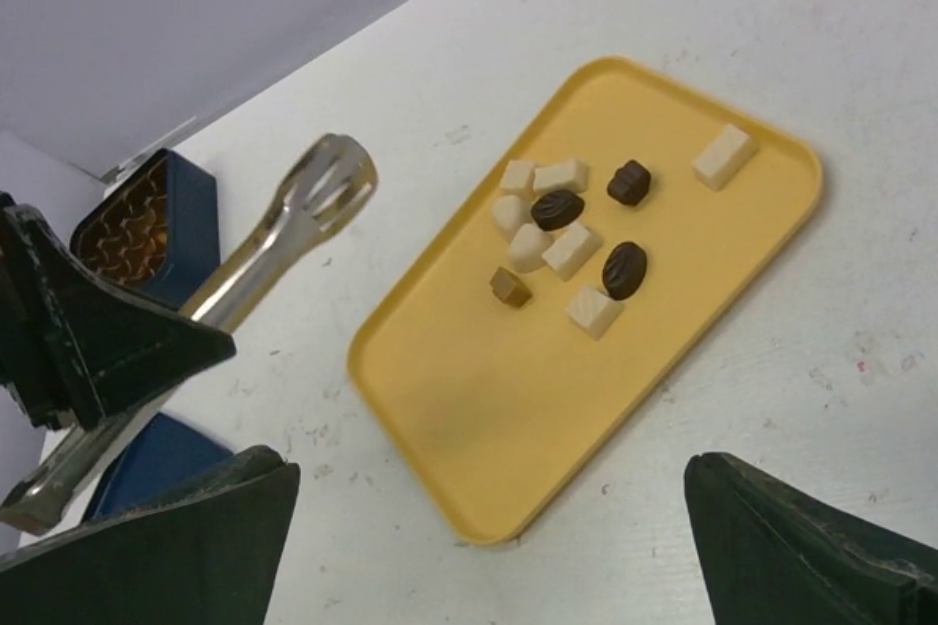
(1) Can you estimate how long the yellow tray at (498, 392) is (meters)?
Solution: roughly 0.309 m
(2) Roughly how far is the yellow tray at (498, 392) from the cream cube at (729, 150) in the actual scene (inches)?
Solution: roughly 8.1 in
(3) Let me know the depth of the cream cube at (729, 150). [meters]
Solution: roughly 0.401 m
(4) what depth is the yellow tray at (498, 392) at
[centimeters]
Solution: roughly 45.4 cm
